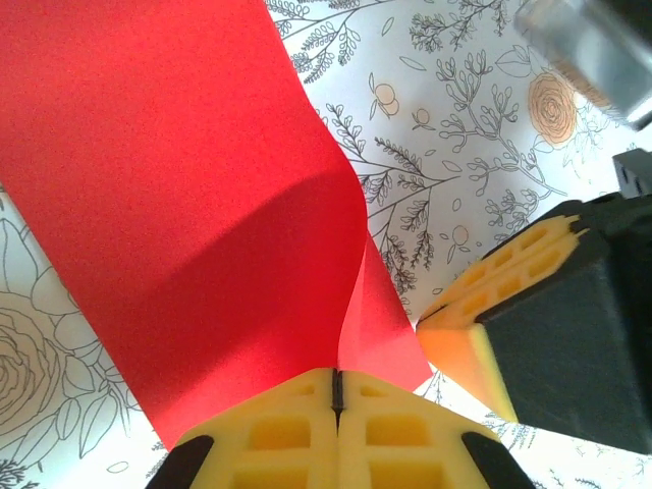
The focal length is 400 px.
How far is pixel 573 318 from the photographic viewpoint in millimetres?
100

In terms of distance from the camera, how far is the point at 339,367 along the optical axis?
148 millimetres

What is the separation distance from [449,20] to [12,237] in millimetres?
190

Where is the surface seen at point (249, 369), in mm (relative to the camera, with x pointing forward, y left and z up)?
(133, 27, -42)

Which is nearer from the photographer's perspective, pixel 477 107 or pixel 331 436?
pixel 331 436

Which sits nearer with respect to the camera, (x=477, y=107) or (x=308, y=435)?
(x=308, y=435)

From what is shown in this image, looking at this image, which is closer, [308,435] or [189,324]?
[308,435]

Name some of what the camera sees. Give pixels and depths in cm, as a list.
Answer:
- sheet (183, 195): 12.8 cm

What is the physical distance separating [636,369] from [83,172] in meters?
0.159

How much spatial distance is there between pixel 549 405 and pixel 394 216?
0.279ft

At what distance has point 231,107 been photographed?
13.5 cm

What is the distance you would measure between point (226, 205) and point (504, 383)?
0.337ft

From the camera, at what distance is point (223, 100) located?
0.439 ft

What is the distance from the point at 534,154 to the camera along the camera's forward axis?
203mm

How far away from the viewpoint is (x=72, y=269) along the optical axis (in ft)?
0.373

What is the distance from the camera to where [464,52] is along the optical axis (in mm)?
185

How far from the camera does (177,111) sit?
12.7 centimetres

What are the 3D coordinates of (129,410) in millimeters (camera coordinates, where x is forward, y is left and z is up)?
(118, 60, -50)
